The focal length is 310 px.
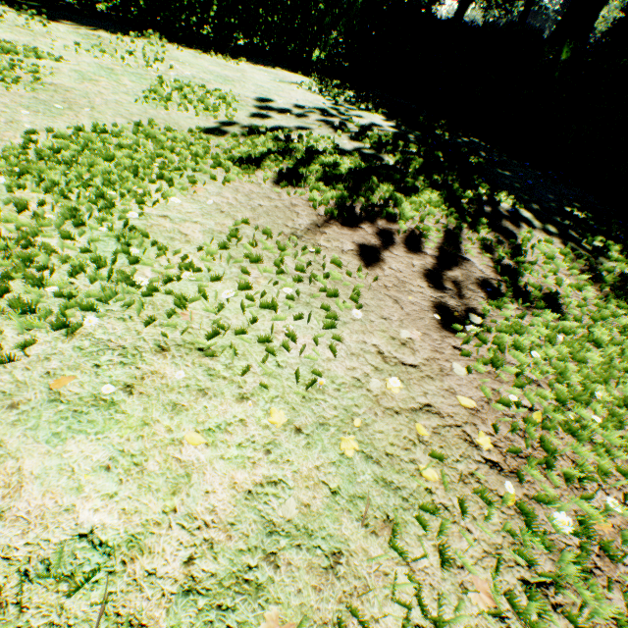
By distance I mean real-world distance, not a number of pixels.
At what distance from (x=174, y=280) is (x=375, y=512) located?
6.31 ft

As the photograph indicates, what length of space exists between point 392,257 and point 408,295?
2.09 ft

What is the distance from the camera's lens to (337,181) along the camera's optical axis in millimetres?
4113

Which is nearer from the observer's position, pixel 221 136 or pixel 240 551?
pixel 240 551

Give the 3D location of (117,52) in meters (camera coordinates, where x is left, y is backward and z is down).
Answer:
(4.09, -6.53, -5.44)

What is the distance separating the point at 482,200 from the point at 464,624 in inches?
196

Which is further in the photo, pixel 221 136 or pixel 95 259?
pixel 221 136

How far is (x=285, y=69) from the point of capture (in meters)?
9.46

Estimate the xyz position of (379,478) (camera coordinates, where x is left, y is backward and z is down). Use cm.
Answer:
(-33, -160, 84)

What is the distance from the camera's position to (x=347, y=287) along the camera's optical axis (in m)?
2.69

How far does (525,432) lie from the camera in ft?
6.37

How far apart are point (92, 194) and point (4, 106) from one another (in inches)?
99.2

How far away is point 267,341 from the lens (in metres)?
2.06

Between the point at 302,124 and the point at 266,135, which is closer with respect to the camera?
the point at 266,135

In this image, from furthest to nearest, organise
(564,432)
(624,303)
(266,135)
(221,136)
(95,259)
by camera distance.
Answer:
(266,135)
(221,136)
(624,303)
(95,259)
(564,432)

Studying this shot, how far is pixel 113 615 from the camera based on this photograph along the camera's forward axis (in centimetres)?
108

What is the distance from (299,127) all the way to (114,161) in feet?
11.0

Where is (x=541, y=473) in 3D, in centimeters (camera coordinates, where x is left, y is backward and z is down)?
(-127, -176, 89)

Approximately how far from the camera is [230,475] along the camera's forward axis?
1.47 meters

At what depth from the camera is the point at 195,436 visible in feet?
5.09

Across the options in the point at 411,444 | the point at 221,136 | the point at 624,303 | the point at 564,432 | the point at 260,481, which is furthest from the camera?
the point at 221,136

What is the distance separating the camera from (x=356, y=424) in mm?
1773

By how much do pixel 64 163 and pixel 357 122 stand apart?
5.61 meters
